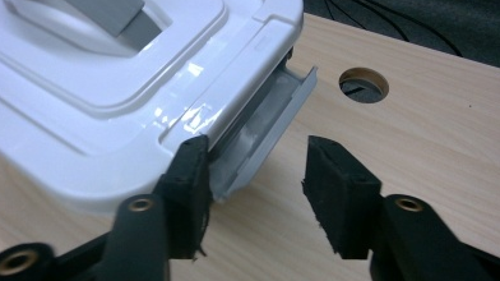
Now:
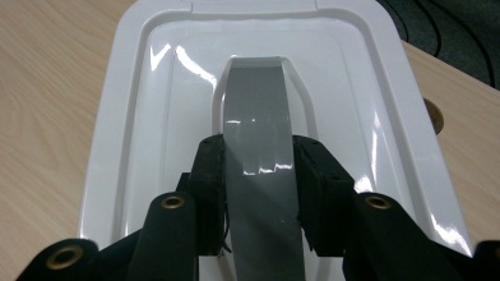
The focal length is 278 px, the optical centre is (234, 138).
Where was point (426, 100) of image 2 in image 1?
[366, 68]
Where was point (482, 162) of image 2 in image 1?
[434, 118]
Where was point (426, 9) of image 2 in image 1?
[390, 19]
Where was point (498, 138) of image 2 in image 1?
[446, 93]
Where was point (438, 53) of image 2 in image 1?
hidden
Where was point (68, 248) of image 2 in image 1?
on the gripper
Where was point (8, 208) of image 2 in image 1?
out of view
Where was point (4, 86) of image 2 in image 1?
out of view
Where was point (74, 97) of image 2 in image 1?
hidden
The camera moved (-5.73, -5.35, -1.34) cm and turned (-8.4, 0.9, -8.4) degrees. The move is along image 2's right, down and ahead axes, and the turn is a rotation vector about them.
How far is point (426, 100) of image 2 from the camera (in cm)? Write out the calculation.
Match in image 1: (366, 68)
Lens distortion: small
Corrected for the turn = (366, 68) rotated by (8.4, -0.9, 8.4) degrees = (378, 45)
Shift in y = 45 - 100 = -55 px
Pixels from centre = 45 - 138 = -93 px
Depth = (focal length * move down - pixels from centre * move ahead) / shift = (278 * (-5.35) - (-93) * (-1.34)) / (-55) = (-1487.3 - 124.62) / (-55) = -1611.92 / (-55) = 29.3 cm
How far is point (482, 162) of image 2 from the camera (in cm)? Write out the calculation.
Match in image 1: (434, 118)
Lens distortion: small
Corrected for the turn = (434, 118) rotated by (8.4, -0.9, 8.4) degrees = (434, 106)
Shift in y = 106 - 162 = -56 px
Pixels from centre = 106 - 138 = -32 px
Depth = (focal length * move down - pixels from centre * move ahead) / shift = (278 * (-5.35) - (-32) * (-1.34)) / (-56) = (-1487.3 - 42.88) / (-56) = -1530.18 / (-56) = 27.3 cm
